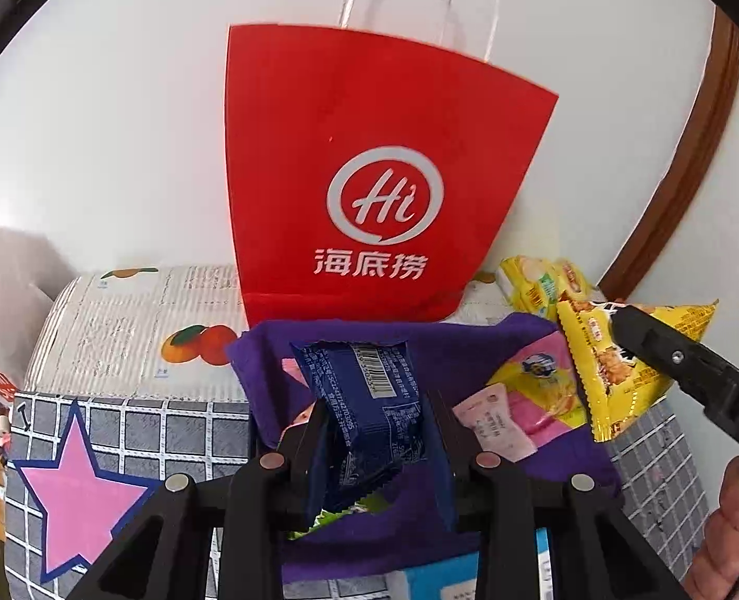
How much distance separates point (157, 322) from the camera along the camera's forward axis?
0.290 meters

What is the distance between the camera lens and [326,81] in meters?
0.155

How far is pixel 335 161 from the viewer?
7.71 inches

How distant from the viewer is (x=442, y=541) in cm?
19.2

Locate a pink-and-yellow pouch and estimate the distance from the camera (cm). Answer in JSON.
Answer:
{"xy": [541, 379], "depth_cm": 26.5}

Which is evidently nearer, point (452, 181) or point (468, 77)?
point (468, 77)

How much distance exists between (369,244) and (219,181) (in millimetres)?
183

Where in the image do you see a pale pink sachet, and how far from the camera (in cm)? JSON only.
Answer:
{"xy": [499, 420], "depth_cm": 25.2}

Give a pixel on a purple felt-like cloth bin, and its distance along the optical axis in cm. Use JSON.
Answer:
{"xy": [488, 342], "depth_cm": 31.9}

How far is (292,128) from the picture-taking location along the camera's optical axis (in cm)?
17.4

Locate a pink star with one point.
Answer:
[76, 499]

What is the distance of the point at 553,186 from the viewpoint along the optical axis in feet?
1.257

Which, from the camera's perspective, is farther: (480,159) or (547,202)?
(547,202)

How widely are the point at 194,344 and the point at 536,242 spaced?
491 millimetres

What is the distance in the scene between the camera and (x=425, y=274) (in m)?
0.288

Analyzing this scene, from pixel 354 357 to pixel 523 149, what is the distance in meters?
0.203

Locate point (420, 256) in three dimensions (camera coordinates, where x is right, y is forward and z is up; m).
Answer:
(0.043, 0.270, 0.037)

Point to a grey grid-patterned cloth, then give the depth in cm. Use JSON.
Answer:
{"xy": [139, 426], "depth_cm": 20.7}

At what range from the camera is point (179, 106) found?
0.743 ft

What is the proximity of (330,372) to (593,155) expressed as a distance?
479mm

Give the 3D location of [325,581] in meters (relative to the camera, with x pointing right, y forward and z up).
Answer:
(-0.034, 0.162, -0.200)
